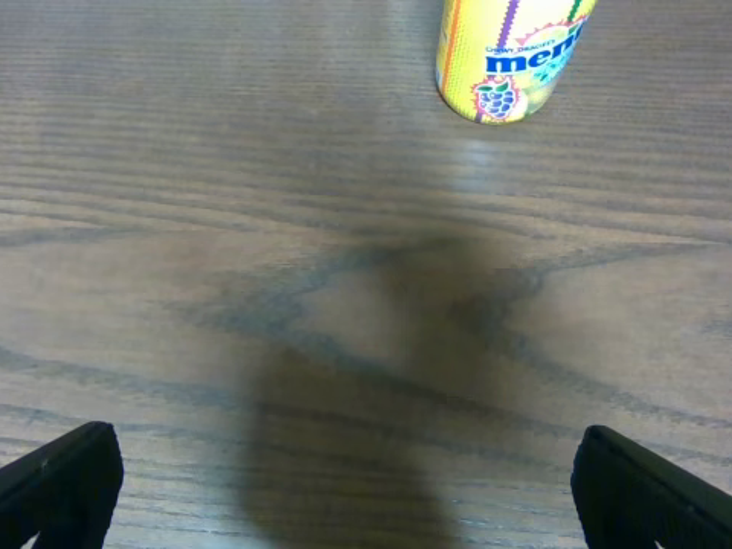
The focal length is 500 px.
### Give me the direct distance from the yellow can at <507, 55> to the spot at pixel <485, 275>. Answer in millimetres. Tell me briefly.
Around 88 mm.

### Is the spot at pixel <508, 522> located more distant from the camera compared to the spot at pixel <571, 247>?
No.

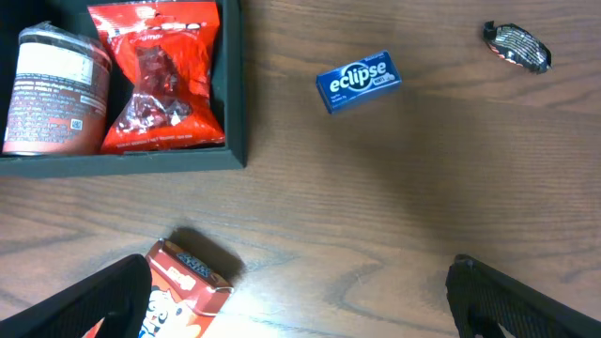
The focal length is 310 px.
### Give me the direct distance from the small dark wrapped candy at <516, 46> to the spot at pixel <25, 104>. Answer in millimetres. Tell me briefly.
Around 451 mm.

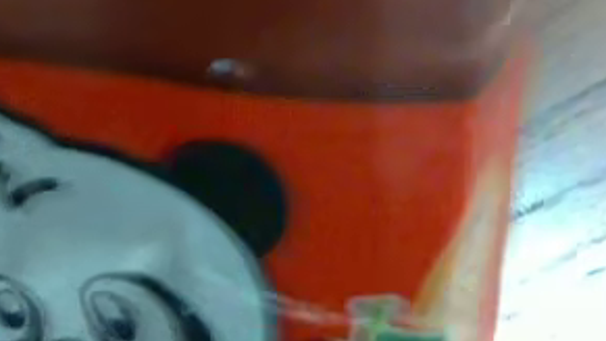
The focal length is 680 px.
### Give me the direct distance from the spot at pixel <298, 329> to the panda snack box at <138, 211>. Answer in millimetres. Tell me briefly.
Around 14 mm.

